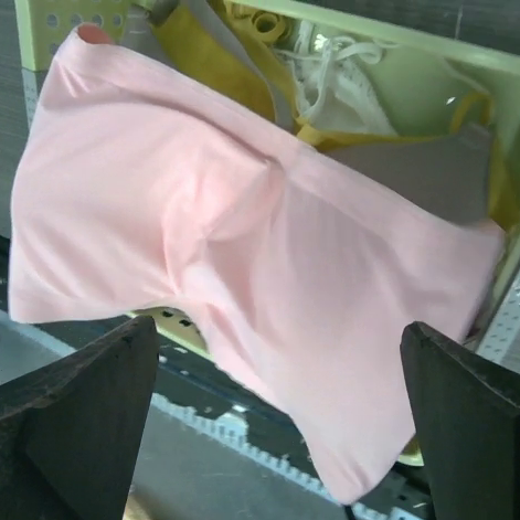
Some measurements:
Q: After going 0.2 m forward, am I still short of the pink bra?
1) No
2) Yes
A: 1)
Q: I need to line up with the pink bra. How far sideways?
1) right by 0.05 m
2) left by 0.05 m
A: 2)
